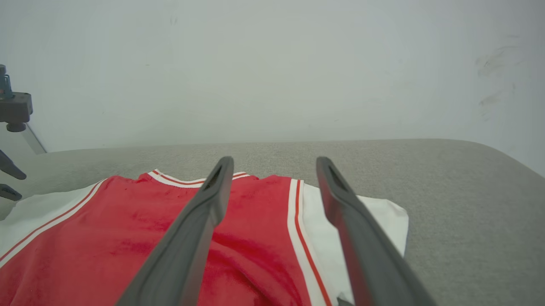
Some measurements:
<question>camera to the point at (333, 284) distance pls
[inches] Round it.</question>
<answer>7 inches</answer>
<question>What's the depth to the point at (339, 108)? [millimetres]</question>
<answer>537 millimetres</answer>
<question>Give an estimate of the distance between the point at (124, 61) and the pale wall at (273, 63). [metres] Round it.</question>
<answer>0.40 metres</answer>
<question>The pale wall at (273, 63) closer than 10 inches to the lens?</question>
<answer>no</answer>
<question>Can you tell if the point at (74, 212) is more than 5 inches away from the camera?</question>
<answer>yes</answer>
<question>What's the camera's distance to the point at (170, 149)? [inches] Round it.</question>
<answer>17 inches</answer>
